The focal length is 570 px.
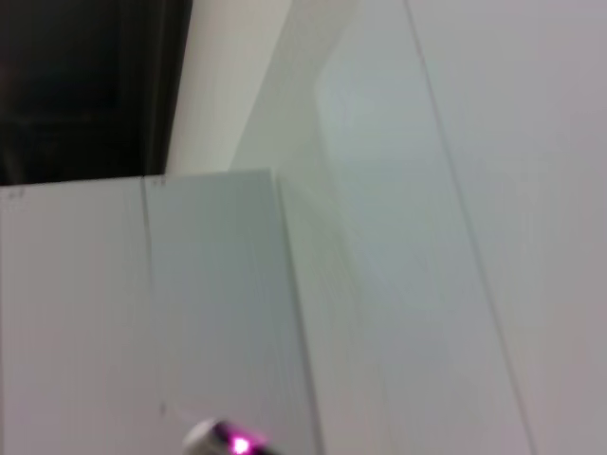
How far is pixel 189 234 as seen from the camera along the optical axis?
1.561m

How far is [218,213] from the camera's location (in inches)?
62.72

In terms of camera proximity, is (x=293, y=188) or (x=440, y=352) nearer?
(x=440, y=352)

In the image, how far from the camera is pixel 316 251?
1.341 meters

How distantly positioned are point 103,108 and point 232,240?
3200mm

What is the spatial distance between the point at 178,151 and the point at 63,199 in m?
1.578

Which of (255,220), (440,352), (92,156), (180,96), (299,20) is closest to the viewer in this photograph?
(440,352)

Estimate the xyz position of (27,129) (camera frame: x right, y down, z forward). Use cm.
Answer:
(-213.7, -76.2, 439.6)

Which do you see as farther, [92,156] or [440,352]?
[92,156]

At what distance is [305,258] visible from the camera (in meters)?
1.411

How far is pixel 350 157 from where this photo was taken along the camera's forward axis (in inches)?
44.12

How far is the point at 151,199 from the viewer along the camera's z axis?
5.182ft

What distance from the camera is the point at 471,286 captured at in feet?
2.624

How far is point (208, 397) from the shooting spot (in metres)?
1.427

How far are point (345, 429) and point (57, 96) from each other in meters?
3.698

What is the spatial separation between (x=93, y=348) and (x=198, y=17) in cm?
149.0

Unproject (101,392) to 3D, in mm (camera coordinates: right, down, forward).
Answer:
(-505, 395, 1400)

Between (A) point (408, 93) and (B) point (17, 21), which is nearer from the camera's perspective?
(A) point (408, 93)

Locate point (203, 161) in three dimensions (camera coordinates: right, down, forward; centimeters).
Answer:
(-46.4, -29.7, 250.1)

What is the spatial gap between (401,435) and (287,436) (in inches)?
19.19

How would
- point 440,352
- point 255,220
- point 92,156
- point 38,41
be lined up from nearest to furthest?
point 440,352 < point 255,220 < point 38,41 < point 92,156

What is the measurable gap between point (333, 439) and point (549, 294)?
2.608 ft

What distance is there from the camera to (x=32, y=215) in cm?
151.6
